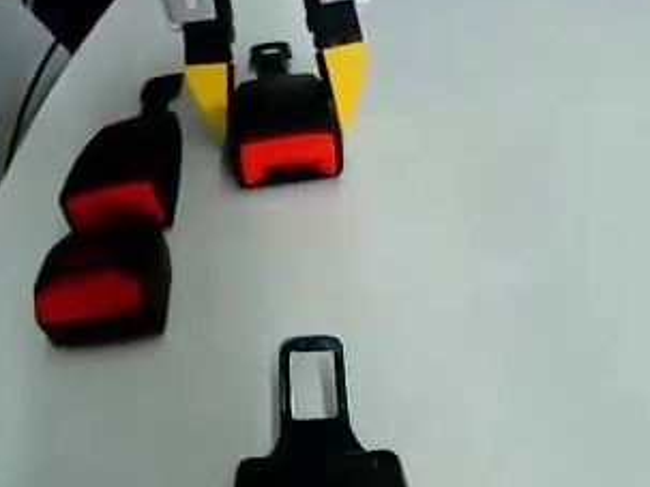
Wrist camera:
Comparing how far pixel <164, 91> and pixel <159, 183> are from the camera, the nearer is pixel <159, 183>.
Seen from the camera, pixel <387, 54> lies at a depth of 32.1cm.
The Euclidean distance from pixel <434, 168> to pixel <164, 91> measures 17.7cm.
